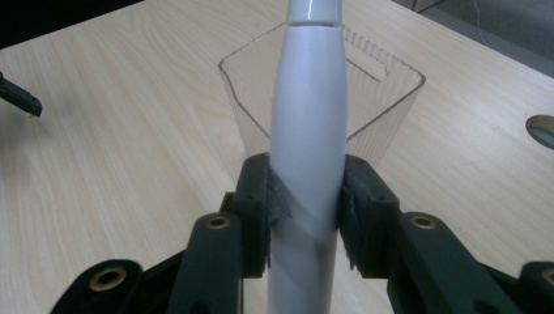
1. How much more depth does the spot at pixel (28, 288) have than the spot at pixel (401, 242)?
15.4 cm
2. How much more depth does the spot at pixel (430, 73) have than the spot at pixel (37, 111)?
4.6 cm
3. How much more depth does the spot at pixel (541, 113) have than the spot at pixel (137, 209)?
4.9 cm
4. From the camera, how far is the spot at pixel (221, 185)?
26.6 cm
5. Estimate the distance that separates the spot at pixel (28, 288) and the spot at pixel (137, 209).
9.4 cm
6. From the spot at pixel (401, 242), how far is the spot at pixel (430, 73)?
34.3 cm
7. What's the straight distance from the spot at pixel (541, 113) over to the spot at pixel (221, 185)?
34.6 cm
